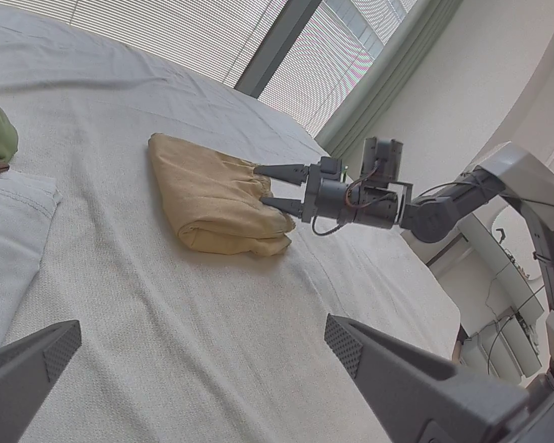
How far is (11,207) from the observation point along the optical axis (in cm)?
15.0

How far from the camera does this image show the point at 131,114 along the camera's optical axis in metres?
0.434

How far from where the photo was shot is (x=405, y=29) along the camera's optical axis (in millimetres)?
1514

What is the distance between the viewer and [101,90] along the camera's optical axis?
41.6cm

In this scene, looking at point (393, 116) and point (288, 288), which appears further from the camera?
point (393, 116)

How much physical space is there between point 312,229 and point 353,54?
1.570 metres

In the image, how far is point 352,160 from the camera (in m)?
2.146

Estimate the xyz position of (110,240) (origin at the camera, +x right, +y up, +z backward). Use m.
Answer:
(-0.177, -0.025, -0.244)

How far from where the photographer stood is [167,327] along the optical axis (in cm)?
23.2

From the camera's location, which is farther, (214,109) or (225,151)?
(214,109)

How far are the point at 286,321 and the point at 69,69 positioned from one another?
654 millimetres

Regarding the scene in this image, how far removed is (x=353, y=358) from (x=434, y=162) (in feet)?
7.085

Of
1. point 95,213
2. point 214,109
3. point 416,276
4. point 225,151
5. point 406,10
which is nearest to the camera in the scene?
point 95,213

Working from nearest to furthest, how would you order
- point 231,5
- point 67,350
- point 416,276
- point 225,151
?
point 67,350
point 225,151
point 416,276
point 231,5

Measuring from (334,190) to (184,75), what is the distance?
85.9cm

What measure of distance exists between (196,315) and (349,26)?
182.2 centimetres

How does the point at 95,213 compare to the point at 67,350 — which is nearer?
the point at 67,350

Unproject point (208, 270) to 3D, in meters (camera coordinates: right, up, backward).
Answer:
(-0.083, -0.063, -0.321)

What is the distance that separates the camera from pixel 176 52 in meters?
1.068

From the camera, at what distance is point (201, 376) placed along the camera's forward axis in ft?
0.734

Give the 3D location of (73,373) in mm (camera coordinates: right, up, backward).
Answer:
(-144, -124, -145)

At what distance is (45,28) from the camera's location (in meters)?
0.449

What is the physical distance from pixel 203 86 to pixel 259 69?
0.583 m
